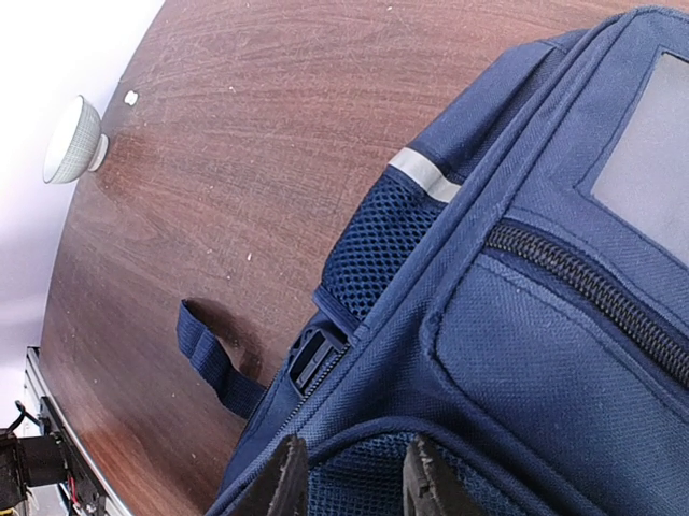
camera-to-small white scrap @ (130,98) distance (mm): 355
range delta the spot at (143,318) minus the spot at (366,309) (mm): 130
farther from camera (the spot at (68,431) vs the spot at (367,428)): spot at (68,431)
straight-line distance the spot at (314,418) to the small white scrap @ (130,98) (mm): 428
